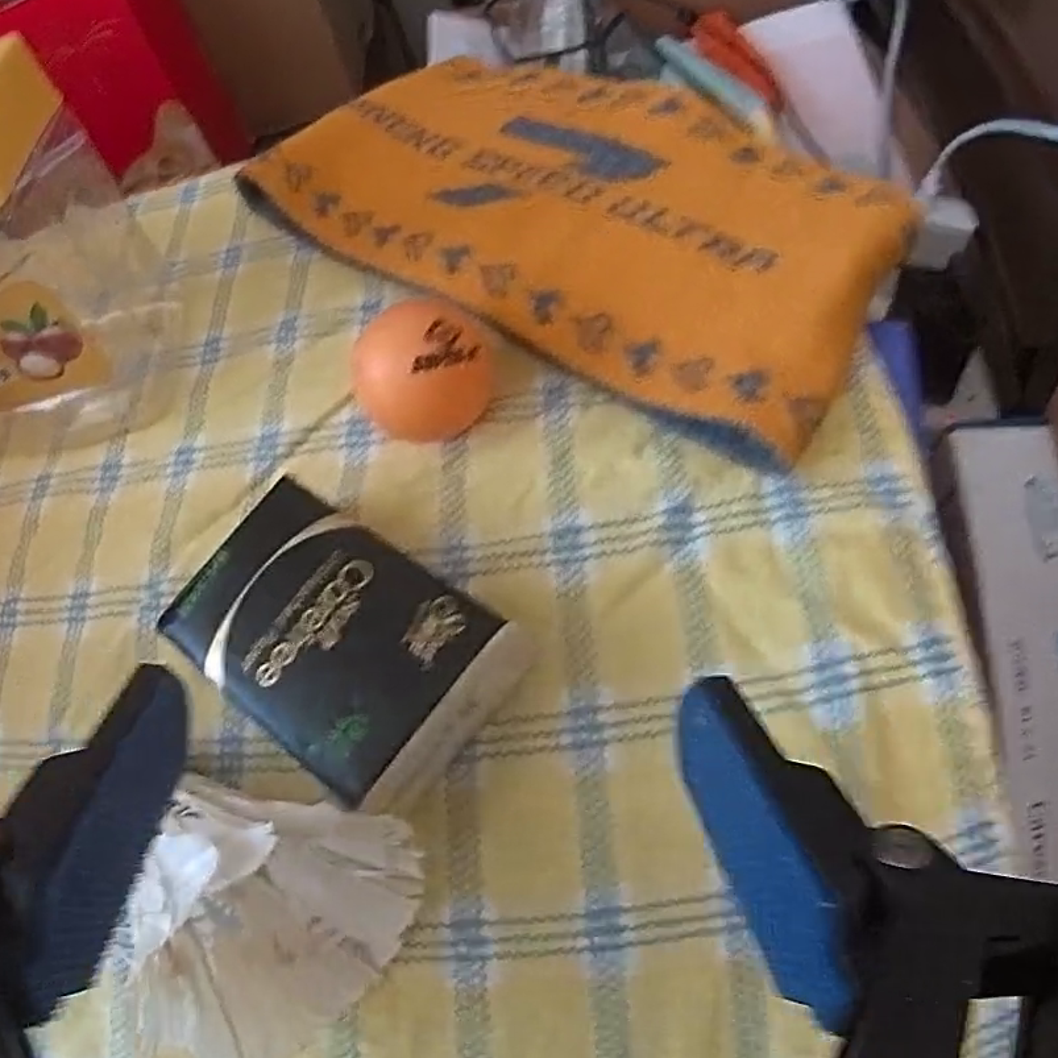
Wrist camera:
Physically, between the tissue pack and the ball, the wider object is the tissue pack.
Measured against the orange towel near (583, 235), the tissue pack falls to the left in the image.
Toward the ball, the tissue pack must move in the image in this vertical direction: up.
